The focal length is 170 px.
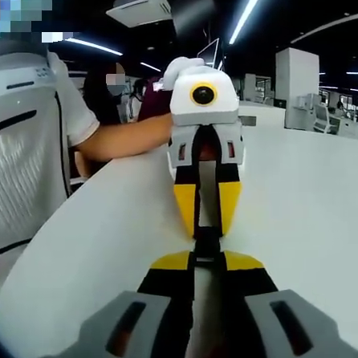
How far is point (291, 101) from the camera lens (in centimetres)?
335.9

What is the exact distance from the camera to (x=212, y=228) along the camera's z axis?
0.491 ft

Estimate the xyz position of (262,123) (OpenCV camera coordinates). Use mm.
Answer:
(977, -684, 1789)

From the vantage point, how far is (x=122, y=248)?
5.69 inches

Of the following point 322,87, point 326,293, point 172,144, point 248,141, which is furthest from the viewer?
point 322,87

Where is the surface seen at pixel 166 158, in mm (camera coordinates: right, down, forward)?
(-25, -41, 339)

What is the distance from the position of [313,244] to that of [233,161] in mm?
118

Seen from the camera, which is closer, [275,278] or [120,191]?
[275,278]

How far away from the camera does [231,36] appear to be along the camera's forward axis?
3.128 m

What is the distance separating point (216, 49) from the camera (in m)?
0.641

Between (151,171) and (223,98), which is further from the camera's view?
(151,171)

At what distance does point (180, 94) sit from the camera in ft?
0.545

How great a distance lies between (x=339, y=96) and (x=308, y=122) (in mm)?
2237

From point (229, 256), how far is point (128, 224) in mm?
115

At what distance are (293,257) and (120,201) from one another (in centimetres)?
20.8

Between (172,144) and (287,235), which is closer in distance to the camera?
(287,235)

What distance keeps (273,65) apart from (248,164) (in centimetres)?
590.8

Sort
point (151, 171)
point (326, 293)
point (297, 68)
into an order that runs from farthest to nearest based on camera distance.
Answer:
1. point (297, 68)
2. point (151, 171)
3. point (326, 293)

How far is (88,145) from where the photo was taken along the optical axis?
0.353 meters

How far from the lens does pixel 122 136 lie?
0.348 m

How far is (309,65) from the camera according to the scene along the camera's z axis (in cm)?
274.0

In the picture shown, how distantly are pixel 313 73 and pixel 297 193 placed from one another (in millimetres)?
5117

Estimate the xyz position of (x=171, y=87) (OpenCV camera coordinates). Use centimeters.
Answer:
(-1.3, -11.4, 19.2)
